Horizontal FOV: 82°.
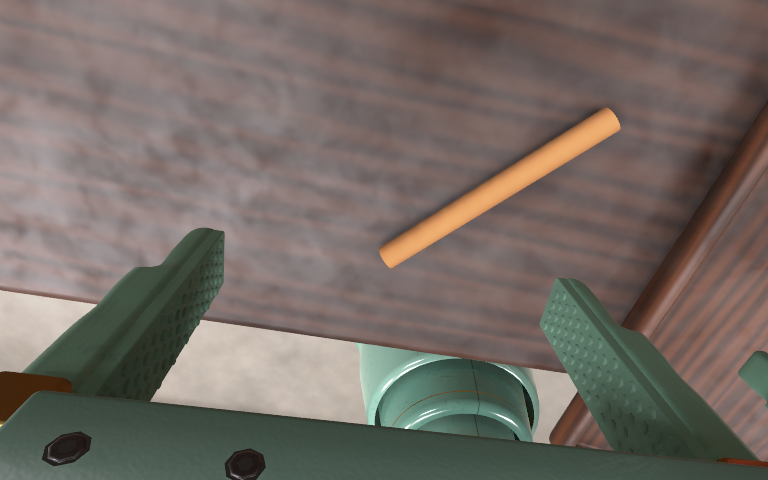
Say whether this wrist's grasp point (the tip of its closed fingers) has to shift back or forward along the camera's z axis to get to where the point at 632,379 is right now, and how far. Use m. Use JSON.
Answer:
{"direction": "back", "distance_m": 0.045}

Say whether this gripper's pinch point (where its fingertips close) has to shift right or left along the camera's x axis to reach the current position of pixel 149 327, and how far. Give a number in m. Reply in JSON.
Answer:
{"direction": "left", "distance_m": 0.052}

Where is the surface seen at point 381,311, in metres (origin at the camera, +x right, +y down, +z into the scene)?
(-0.002, 0.064, 0.402)

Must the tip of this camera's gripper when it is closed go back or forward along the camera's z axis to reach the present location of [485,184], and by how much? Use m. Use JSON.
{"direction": "forward", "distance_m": 0.190}

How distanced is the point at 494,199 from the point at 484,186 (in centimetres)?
1.3

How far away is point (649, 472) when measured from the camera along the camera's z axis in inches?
2.51

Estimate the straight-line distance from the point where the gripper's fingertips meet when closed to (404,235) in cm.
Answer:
20.8

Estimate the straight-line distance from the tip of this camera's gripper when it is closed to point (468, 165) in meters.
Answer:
0.219

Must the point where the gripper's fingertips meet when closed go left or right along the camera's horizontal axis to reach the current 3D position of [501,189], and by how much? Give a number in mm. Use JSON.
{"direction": "right", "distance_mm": 86}

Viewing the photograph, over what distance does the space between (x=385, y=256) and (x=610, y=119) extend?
0.633ft

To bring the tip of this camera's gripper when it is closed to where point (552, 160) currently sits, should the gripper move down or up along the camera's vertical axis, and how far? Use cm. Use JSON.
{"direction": "up", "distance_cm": 7.2}

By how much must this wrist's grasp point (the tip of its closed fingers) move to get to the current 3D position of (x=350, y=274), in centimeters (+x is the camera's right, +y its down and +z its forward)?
(-3.1, 1.6, 23.5)

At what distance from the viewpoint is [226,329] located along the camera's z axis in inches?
53.59

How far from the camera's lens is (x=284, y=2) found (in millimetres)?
305

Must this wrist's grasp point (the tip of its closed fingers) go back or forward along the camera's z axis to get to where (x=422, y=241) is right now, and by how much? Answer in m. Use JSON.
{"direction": "forward", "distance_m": 0.202}

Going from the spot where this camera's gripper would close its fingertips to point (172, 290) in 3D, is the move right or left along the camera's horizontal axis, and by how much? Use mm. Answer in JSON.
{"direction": "left", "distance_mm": 54}

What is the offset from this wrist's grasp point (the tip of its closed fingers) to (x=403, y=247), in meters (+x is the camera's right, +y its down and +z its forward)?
(0.013, -0.008, 0.204)

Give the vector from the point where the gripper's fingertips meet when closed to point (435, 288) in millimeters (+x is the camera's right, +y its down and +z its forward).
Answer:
(43, 29, 240)

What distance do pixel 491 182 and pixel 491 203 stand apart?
0.63 inches

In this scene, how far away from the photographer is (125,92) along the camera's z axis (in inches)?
12.93
